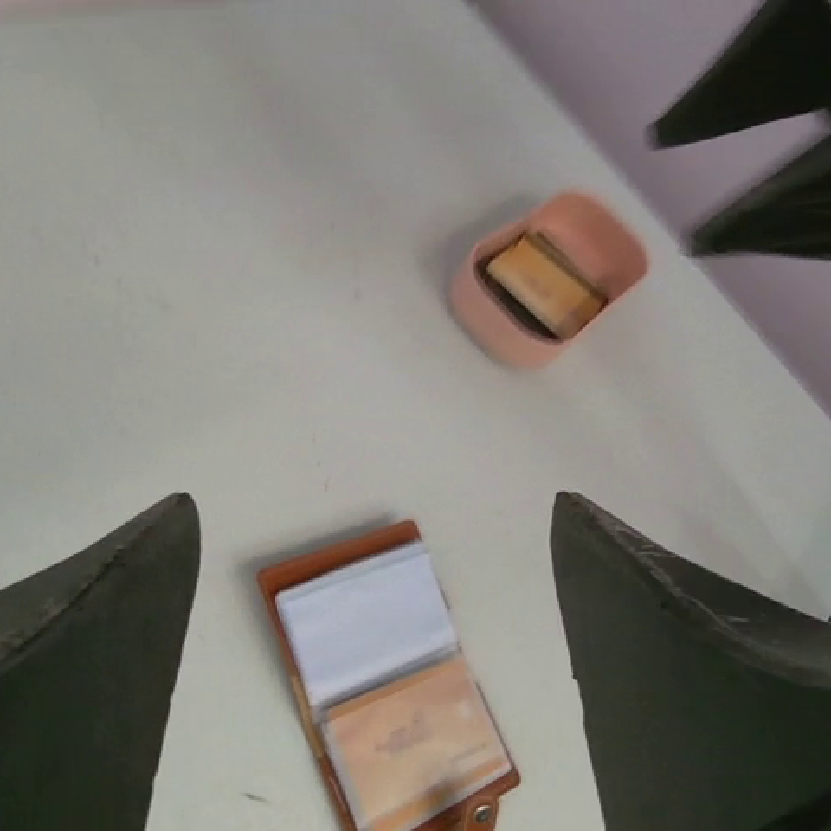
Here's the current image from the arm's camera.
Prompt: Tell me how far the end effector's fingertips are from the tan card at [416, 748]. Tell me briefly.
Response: 28.9cm in a straight line.

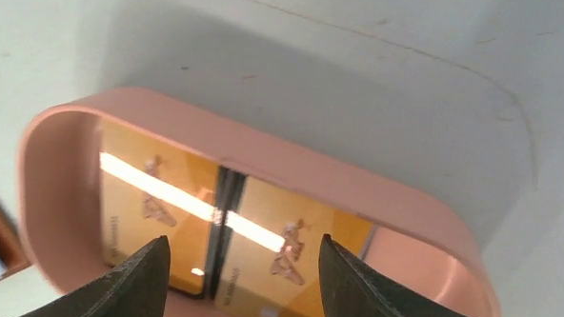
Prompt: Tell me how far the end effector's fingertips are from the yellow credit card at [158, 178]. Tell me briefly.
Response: 5.3cm in a straight line.

